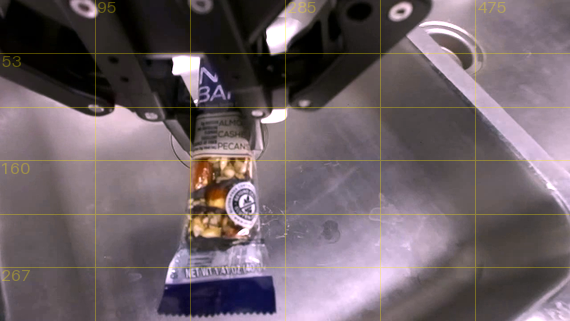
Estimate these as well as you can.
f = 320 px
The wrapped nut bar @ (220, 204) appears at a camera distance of 138 mm.
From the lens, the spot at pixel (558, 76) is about 484 mm away.
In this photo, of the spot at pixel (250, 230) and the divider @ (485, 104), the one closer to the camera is the spot at pixel (250, 230).
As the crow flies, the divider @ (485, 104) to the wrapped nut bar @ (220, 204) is 252 mm.
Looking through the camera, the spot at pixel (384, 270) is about 326 mm away.
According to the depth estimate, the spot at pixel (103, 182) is 340 mm from the camera.
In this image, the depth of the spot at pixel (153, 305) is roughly 291 mm.
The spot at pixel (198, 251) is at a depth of 131 mm.
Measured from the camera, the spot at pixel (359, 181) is 372 mm away.
